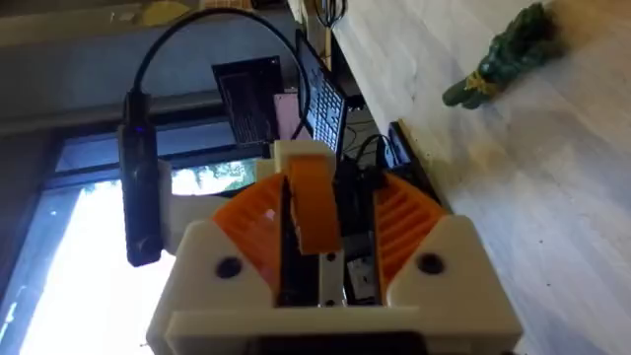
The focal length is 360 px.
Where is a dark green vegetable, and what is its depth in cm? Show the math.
Position in the image: (503, 54)
Endpoints: (441, 96), (553, 24)
Apparent size = √((553 − 441)² + (96 − 24)²) = 133 px
True size ≈ 9.4 cm
Depth = focal length × true size ÷ apparent size = 360 × 9.4 ÷ 133 = 25.4 cm
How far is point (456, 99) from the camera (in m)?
0.294
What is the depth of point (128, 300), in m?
3.184
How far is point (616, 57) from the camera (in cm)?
18.8
